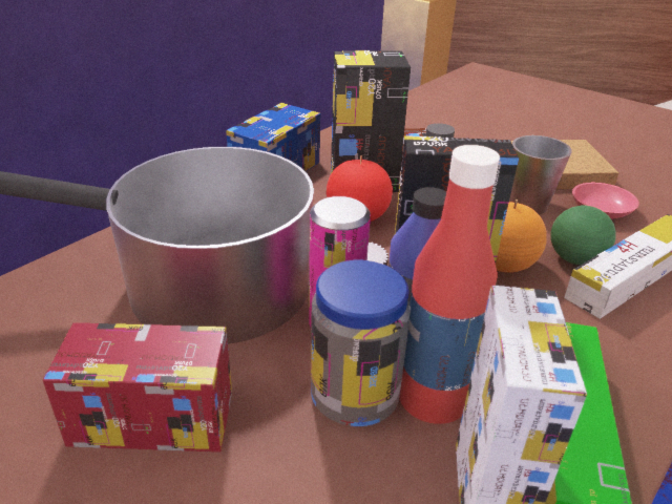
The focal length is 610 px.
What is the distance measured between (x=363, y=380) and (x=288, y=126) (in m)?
0.447

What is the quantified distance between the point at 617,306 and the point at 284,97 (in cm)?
82.9

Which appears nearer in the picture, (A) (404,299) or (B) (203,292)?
(A) (404,299)

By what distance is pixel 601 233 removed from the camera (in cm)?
66.4

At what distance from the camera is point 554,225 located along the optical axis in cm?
69.5

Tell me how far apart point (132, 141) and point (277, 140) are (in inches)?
13.87

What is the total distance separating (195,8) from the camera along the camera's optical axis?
1012mm

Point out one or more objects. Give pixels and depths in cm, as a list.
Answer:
- box (518,400): 33.5 cm
- bowl (606,198): 82.4 cm
- pot (192,215): 70.7 cm
- cup (538,171): 75.3 cm

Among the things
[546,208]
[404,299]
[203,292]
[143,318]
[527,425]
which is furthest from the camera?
[546,208]

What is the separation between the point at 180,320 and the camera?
563 mm

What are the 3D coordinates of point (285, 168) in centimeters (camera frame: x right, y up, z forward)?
(-5.5, 9.0, 65.6)

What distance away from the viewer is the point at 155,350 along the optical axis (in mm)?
462

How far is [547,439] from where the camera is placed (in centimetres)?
35.0

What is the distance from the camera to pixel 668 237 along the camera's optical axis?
2.257ft

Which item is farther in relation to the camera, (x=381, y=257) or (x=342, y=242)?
(x=381, y=257)

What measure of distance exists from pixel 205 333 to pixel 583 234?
1.381 ft

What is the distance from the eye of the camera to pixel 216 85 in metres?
1.112

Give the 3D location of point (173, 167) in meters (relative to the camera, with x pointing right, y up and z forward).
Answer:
(-0.179, 0.093, 0.664)
